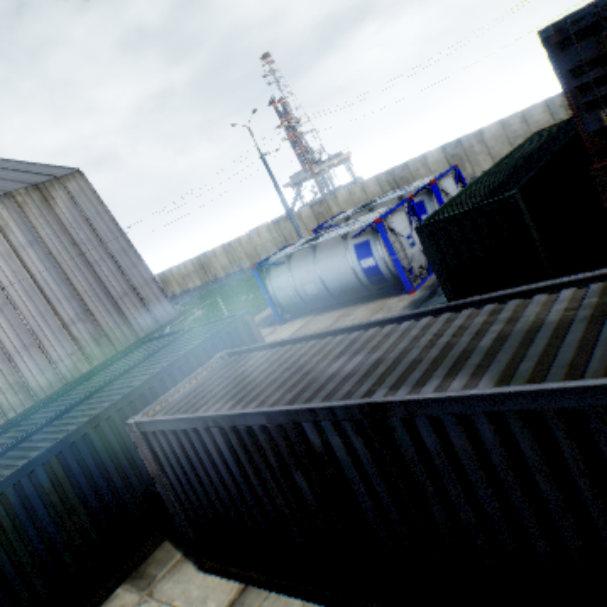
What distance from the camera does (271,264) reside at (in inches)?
936

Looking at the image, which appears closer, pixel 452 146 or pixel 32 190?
pixel 32 190

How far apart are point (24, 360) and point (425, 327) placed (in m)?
20.2

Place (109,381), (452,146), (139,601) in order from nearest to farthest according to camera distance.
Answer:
1. (139,601)
2. (109,381)
3. (452,146)

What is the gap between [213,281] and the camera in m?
51.7

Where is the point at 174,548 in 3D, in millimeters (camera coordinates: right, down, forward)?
(-2586, 4836, 10818)

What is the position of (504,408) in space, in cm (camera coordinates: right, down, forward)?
(168, 88, 498)

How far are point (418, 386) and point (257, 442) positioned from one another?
241cm

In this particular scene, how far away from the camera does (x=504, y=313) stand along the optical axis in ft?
22.4

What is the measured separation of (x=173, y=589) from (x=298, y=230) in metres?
24.0

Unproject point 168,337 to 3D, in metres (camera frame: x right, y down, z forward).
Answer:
(-4.29, 1.05, 16.74)

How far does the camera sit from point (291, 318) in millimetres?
24446

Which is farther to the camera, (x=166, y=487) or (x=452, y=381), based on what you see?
(x=166, y=487)

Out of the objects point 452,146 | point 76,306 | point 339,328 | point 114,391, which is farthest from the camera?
point 452,146

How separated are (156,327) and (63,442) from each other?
17.4 m

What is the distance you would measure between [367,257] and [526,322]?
14.5m

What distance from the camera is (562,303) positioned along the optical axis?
640 cm

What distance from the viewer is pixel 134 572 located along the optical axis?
418 inches

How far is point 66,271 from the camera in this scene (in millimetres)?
25113

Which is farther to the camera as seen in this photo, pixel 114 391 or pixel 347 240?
pixel 347 240

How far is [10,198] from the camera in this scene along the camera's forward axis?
80.9 ft

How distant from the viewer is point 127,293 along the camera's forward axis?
87.9ft

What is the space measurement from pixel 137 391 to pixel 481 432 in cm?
812
